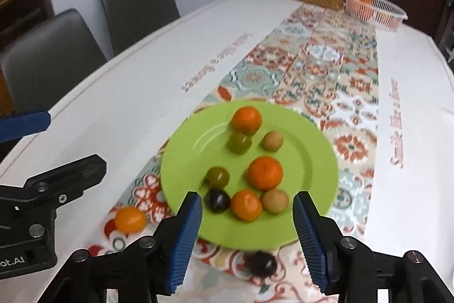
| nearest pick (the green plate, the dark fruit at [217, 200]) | the dark fruit |
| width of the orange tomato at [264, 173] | 41 mm |
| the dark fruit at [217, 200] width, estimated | 27 mm |
